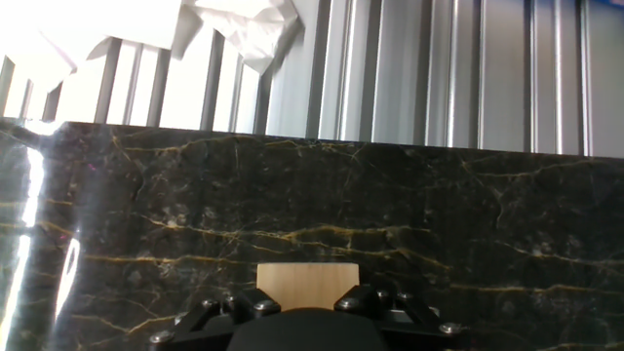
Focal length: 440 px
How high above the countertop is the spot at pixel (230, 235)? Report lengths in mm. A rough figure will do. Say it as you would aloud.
Zero millimetres
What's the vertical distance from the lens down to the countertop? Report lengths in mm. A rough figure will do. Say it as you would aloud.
Three hundred fifteen millimetres
